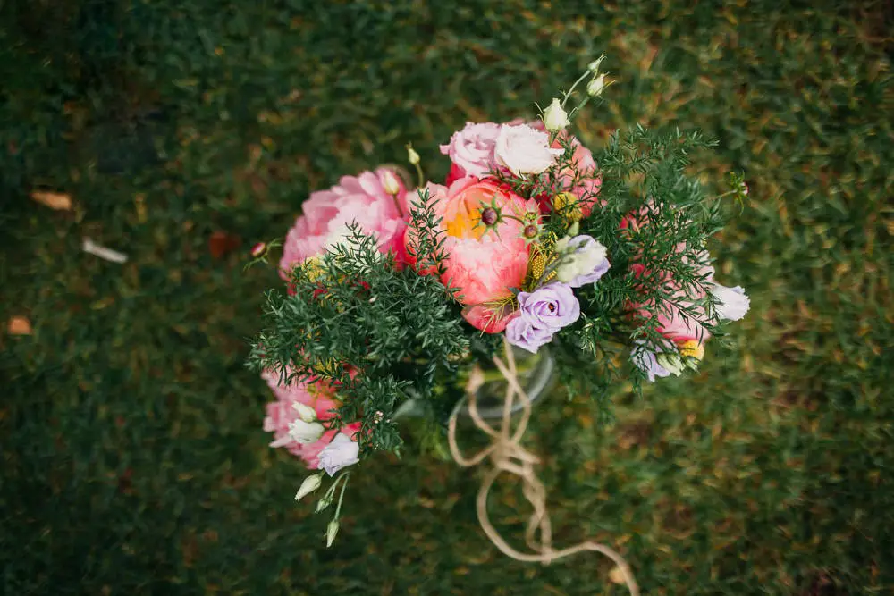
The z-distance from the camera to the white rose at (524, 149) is 21.9 in.
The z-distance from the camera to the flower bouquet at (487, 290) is 22.2 in.
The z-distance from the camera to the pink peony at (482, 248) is 21.9 in.
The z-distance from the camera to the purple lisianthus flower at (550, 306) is 21.6 in.
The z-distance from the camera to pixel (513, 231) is 22.1 in.
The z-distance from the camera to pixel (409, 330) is 23.8 in.
